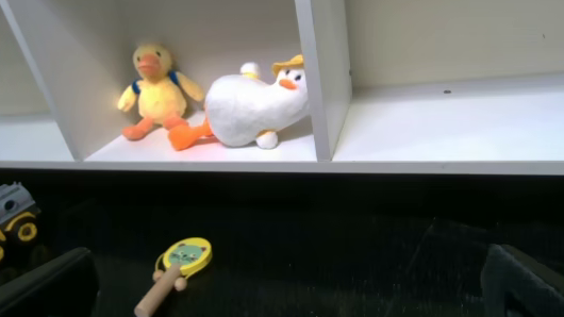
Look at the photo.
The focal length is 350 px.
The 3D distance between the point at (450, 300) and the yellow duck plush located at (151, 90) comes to 16.1 inches.
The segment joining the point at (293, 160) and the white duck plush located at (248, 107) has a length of 2.7 inches.
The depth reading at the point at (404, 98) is 16.8 inches.
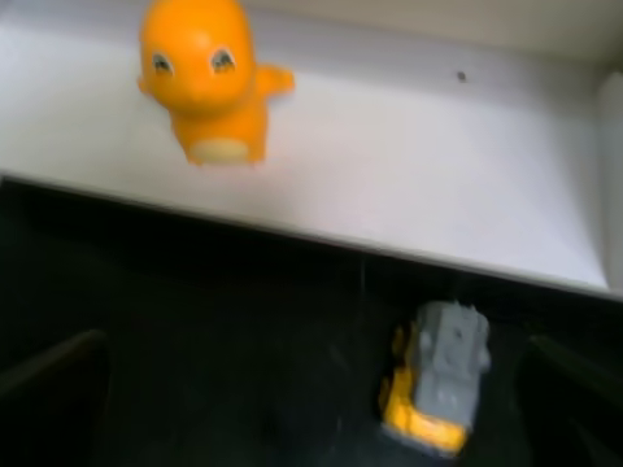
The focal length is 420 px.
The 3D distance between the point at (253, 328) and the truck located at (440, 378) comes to 6.1 inches.
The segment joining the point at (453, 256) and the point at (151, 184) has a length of 8.7 inches.
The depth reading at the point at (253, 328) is 14.1 inches.
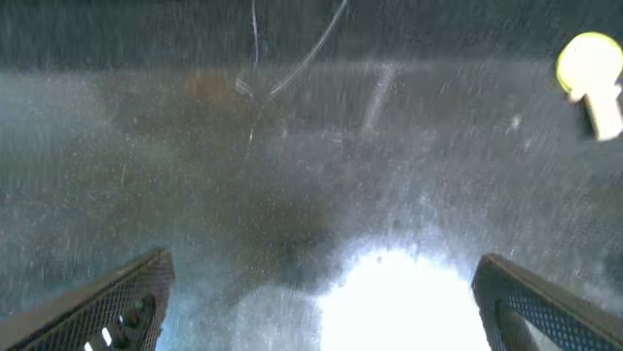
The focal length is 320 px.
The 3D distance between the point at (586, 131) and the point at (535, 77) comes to 2.8 inches.
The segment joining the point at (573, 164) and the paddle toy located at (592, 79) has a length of 3.5 inches.
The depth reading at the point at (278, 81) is 12.8 inches.
